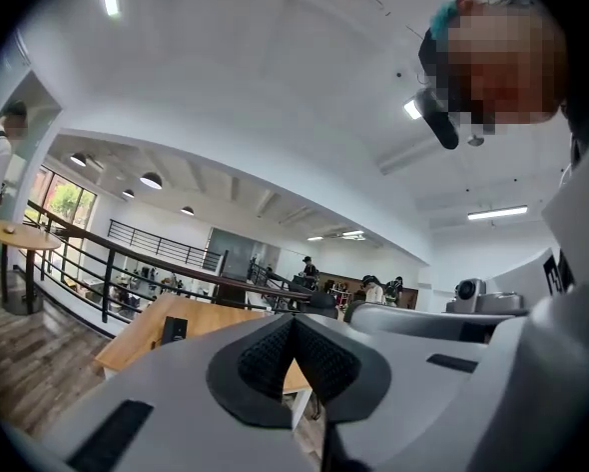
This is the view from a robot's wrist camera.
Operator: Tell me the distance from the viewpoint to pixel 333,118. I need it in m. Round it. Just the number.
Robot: 2.0
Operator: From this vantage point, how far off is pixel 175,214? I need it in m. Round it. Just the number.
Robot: 6.0
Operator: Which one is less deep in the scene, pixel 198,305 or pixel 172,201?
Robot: pixel 198,305
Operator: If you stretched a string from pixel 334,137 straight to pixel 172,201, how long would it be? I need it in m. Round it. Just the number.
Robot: 7.3
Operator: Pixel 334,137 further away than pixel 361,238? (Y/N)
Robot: N
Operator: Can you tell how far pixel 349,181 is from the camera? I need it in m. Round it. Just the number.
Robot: 2.2
